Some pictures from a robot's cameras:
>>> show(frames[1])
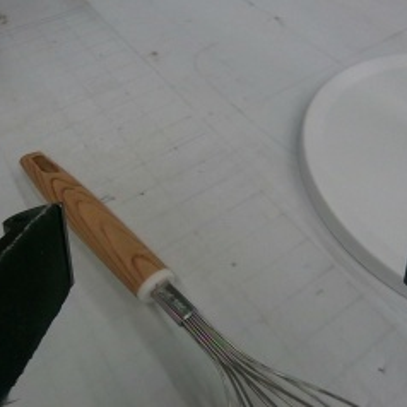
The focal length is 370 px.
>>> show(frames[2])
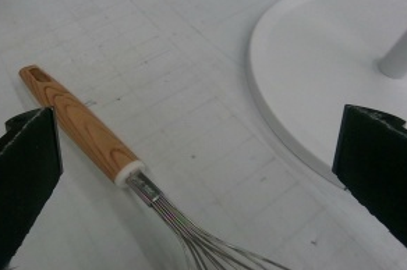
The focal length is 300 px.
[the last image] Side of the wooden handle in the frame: left.
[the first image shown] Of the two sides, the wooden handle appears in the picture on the left.
